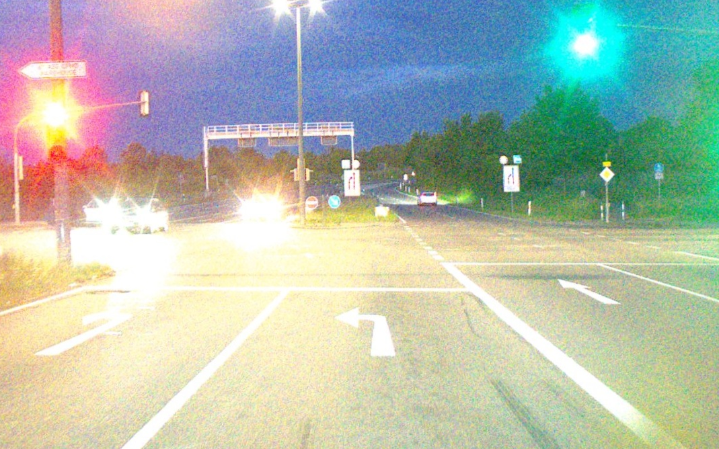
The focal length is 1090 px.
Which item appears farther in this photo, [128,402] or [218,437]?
[128,402]

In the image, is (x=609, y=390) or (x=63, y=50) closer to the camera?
(x=609, y=390)

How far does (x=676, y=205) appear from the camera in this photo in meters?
62.6

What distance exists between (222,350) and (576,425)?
491 cm

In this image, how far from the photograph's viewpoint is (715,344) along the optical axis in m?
12.2

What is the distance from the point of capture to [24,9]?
22.1 meters

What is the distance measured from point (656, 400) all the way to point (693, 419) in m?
0.79

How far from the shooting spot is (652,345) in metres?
12.1

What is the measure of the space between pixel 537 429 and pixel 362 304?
30.6 ft

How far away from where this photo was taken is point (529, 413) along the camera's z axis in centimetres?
826

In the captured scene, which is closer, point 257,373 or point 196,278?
point 257,373

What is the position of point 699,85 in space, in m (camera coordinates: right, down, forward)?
(22.69, -8.87, 71.96)

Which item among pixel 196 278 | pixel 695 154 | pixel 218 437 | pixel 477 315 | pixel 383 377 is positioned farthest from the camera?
pixel 695 154

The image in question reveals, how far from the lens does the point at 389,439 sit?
720 centimetres

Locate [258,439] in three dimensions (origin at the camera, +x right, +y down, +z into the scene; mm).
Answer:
(-676, 1373, 7312)

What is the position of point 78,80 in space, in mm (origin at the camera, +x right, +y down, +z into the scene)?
(-5786, -2823, 22457)

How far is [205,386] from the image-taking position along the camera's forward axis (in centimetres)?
939

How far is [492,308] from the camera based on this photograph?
52.6 feet

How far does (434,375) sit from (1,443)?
411 cm

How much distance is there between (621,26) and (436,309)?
1638 centimetres

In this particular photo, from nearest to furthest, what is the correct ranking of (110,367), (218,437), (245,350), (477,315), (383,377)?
(218,437) → (383,377) → (110,367) → (245,350) → (477,315)

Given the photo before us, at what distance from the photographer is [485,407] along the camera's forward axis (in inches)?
330

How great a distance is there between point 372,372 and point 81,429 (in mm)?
3262
